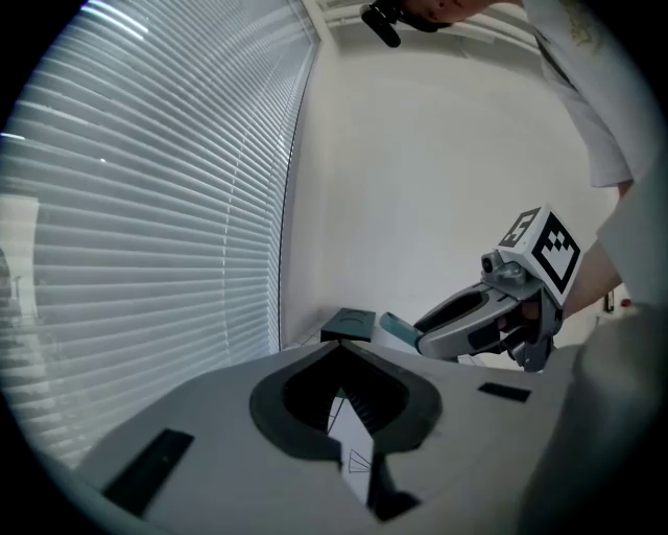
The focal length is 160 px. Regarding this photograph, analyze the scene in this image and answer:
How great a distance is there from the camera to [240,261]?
333 millimetres

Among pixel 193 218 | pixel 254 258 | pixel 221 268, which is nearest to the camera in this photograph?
pixel 193 218

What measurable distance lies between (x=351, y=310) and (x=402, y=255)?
309mm

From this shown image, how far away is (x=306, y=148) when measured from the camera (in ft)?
1.65

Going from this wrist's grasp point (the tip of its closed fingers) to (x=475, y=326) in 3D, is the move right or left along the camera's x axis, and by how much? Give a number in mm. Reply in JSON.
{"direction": "right", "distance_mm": 106}

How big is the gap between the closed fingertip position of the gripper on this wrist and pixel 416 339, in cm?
7.6

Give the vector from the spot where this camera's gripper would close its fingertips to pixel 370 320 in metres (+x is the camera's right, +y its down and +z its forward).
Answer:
(0.117, 0.143, 0.441)

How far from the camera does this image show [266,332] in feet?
1.38

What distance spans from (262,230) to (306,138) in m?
0.41

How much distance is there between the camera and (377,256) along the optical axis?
62.7 cm

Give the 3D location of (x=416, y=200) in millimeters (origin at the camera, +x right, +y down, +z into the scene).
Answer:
(340, -279, 590)

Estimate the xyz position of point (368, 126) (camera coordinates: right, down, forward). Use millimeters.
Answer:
(171, -722, 648)

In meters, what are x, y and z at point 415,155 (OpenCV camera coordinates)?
(0.369, -0.514, 0.591)

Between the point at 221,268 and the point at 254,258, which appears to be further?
the point at 254,258

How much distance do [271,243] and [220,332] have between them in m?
0.26

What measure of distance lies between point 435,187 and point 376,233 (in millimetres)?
338

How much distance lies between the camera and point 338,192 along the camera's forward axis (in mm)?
673

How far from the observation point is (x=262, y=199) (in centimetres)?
37.8

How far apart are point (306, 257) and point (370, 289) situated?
28.6cm

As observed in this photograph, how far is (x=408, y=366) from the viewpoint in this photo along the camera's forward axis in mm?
63

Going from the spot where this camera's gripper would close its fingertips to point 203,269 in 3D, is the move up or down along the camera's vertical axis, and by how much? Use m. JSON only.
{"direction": "up", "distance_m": 0.049}

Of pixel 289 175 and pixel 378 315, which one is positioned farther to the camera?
pixel 378 315

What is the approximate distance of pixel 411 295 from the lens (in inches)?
23.21

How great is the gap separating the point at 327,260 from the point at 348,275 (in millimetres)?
110

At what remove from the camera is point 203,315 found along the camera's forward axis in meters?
0.24

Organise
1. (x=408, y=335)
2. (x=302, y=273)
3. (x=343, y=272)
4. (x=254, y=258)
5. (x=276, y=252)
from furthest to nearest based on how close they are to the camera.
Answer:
(x=343, y=272) > (x=302, y=273) > (x=276, y=252) > (x=254, y=258) > (x=408, y=335)

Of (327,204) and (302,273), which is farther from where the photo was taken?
(327,204)
